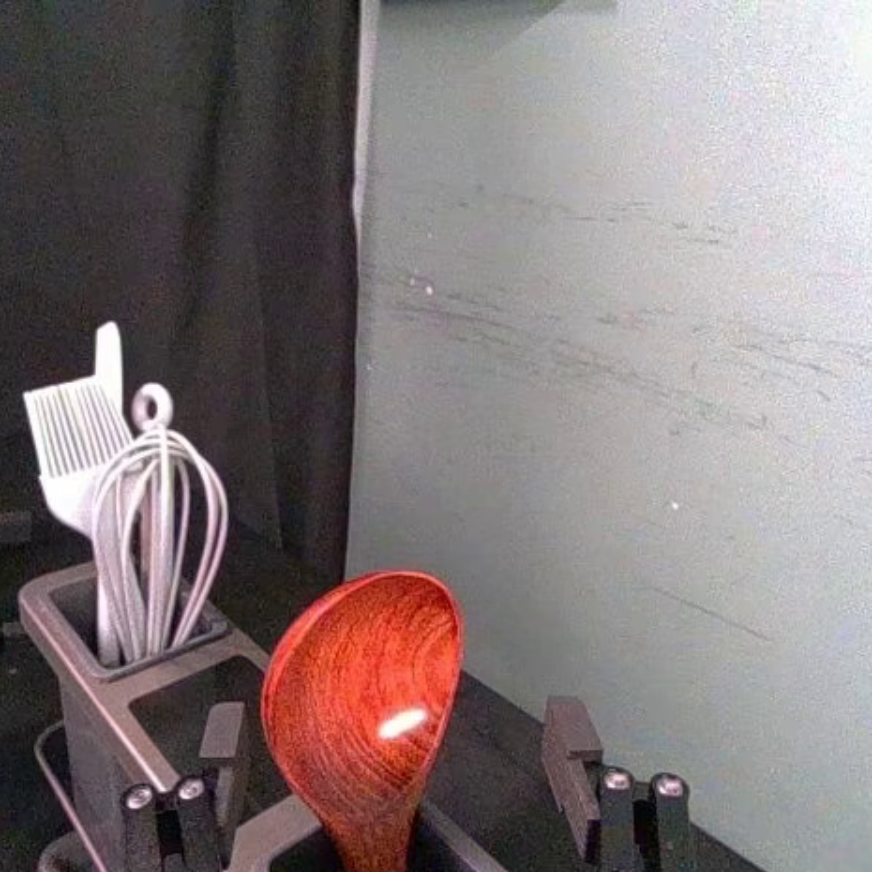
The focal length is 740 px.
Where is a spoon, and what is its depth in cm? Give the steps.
Pixel: (360, 679)
Edges: (322, 820), (391, 572)
Size in the image = √((391 − 322)² + (820 − 572)²) = 257 px
Real size ≈ 6.5 cm
Depth = focal length × real size ÷ size in the image = 740 × 6.5 ÷ 257 = 18.7 cm
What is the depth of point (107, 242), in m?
0.79
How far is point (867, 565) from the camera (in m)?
0.58
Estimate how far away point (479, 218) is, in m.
0.77
